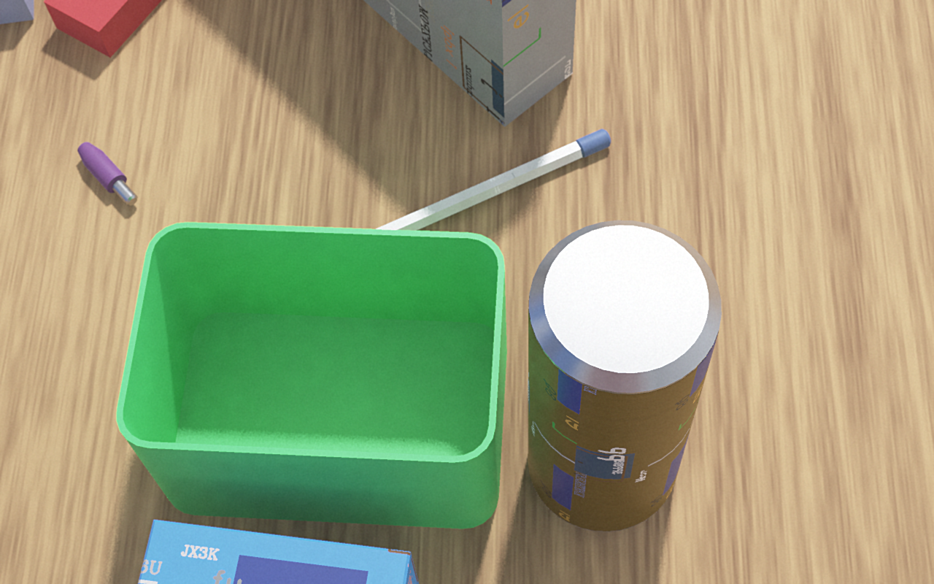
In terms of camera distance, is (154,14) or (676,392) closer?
(676,392)

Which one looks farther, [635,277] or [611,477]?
[611,477]

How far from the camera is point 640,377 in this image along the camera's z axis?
1.238 feet

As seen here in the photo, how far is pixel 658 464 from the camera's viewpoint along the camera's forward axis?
440mm

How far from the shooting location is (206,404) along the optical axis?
51.9cm

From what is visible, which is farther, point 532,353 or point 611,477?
point 611,477

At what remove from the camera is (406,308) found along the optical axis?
1.715ft

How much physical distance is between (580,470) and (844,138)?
20.5 centimetres

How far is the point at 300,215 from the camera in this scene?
21.93 inches

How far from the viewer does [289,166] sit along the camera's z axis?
0.568 metres

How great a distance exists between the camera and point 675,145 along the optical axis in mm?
565

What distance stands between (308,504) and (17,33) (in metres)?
0.257

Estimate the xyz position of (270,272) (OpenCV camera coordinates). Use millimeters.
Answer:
(-70, -7, 504)

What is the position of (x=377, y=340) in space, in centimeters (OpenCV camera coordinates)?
(-3.3, 1.8, 52.8)

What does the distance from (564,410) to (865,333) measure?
6.72 inches

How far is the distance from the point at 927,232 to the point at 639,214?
0.362 ft

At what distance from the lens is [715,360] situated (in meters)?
0.523
